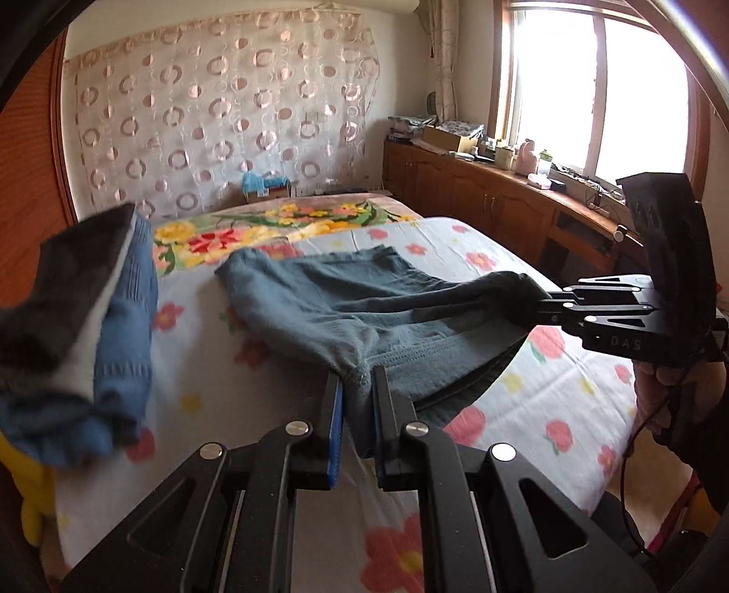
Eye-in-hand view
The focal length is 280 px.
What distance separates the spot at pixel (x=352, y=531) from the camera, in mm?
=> Around 135 millimetres
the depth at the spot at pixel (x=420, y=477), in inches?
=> Around 2.5 inches
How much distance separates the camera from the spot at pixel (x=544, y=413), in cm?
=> Around 20.1 centimetres
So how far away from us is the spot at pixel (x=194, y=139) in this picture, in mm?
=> Around 1392 millimetres
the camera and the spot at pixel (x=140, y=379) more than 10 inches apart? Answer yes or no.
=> No
